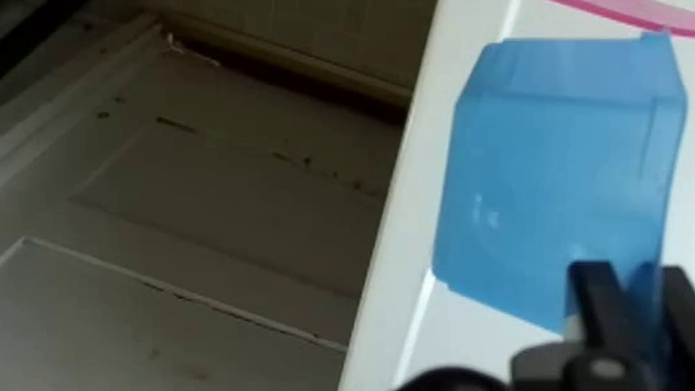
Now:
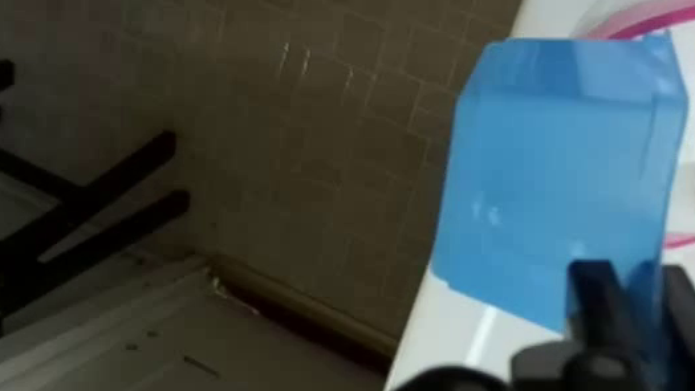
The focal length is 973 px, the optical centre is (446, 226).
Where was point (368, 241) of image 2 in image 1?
out of view
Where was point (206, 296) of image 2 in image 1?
[163, 54]
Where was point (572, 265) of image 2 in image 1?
on the gripper
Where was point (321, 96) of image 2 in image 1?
out of view
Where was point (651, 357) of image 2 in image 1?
on the gripper
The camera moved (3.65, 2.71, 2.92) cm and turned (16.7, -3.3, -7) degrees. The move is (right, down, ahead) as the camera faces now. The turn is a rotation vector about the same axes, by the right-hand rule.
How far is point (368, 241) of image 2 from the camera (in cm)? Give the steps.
In image 1: out of view, so can't triangulate
Depth ≈ 153.1 cm
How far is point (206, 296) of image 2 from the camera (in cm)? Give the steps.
In image 1: (163, 54)
Lens distortion: small
With the camera's turn undone = (163, 54) rotated by (-16.7, 3.3, 7) degrees = (232, 311)
Disparity in x = 232 - 206 = 26 px
Pixels from centre = 232 - 446 = -214 px
Depth = (focal length * move right - pixels from centre * move ahead) / disparity = (973 * 3.65 - (-214) * 2.92) / 26 = (3551.45 - (-624.88)) / 26 = 4176.33 / 26 = 160.6 cm
